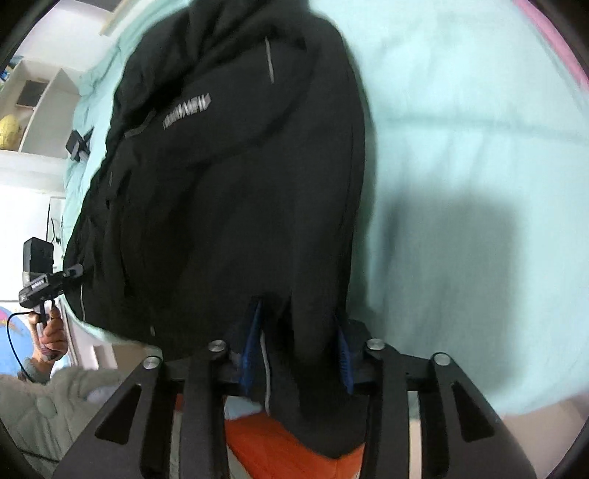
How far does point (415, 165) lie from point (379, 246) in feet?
0.223

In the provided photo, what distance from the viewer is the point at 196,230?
184 mm

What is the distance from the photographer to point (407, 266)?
0.148 meters

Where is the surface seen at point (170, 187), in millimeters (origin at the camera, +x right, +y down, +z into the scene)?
(-118, -57, 190)

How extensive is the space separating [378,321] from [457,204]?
0.105m

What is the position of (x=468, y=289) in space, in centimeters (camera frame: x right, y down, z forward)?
(12.5, 3.0, 12.4)

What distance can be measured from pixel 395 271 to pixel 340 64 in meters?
0.167

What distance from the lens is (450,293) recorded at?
0.431ft

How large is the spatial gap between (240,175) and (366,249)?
116 millimetres

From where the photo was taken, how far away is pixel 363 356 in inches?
2.83

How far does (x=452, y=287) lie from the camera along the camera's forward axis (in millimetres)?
131

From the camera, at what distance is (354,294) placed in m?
0.167

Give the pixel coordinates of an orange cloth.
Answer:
[275, 441]

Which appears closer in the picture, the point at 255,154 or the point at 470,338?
the point at 470,338

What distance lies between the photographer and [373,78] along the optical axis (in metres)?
0.153

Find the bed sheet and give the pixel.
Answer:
[478,147]

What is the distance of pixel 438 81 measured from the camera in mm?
120
